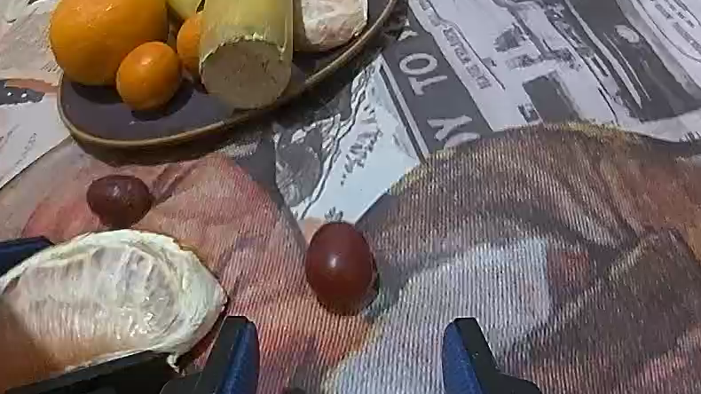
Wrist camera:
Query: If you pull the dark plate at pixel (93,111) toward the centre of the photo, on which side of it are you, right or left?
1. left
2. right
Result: 2
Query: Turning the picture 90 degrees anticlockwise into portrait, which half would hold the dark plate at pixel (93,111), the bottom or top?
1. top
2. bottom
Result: 2
